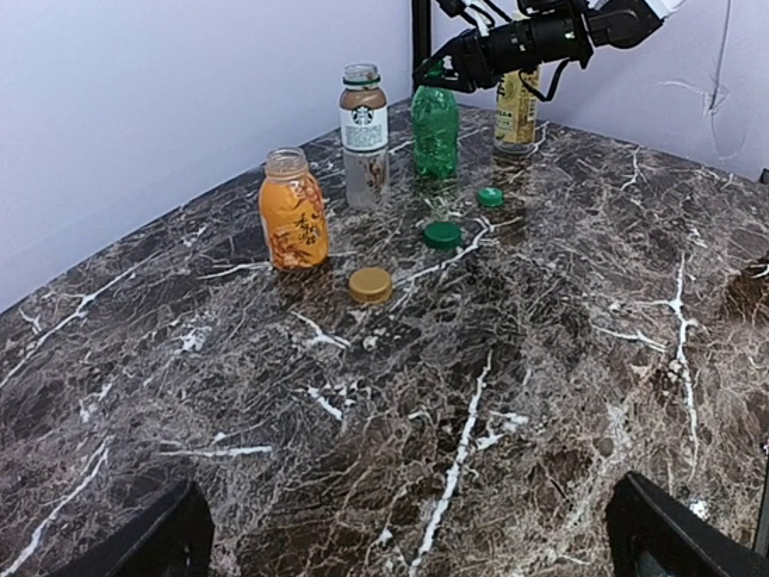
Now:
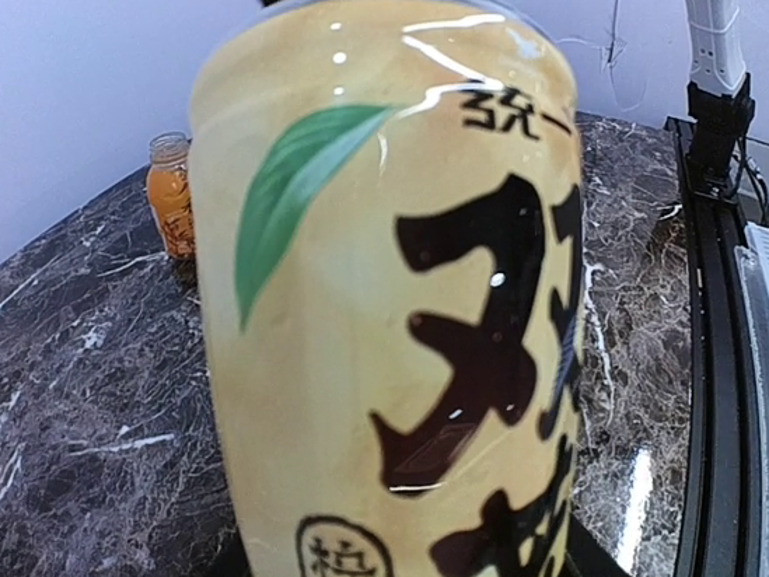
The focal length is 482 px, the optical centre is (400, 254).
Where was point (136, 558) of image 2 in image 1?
[222, 563]
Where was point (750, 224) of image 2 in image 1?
out of view
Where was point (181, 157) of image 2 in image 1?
[298, 173]
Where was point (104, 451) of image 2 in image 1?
[197, 455]
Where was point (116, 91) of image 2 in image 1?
[226, 95]
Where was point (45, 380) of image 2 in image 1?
[139, 376]
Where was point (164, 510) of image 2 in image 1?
[255, 520]
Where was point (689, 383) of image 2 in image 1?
[767, 446]
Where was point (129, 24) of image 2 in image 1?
[242, 30]
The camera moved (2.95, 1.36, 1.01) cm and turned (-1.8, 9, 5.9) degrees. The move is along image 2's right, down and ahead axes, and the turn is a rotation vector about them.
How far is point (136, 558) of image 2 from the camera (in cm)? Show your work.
In image 1: (222, 563)
Lens distortion: too large to triangulate
Estimated depth ≈ 21.2 cm
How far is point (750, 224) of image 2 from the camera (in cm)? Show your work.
In image 1: out of view, so can't triangulate
Estimated depth ≈ 46.9 cm
